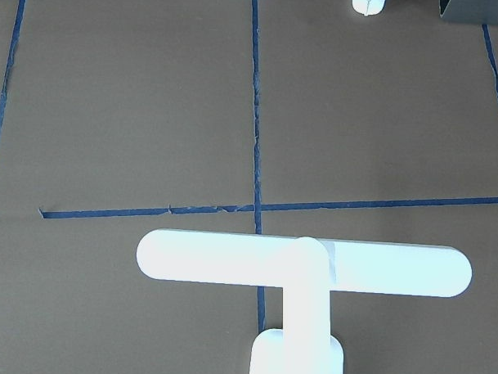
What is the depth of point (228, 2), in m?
0.982
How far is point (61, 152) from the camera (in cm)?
85.5
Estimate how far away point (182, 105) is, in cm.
89.9
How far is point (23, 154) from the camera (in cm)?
85.2
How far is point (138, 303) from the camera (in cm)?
77.6
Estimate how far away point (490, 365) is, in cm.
75.8
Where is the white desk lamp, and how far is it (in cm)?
(296, 371), 42.5 cm
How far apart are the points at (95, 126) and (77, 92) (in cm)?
6.7
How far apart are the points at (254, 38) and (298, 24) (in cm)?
8.0
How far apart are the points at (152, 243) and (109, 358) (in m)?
0.372
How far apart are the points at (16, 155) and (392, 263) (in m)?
0.637
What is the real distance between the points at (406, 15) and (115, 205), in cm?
57.7
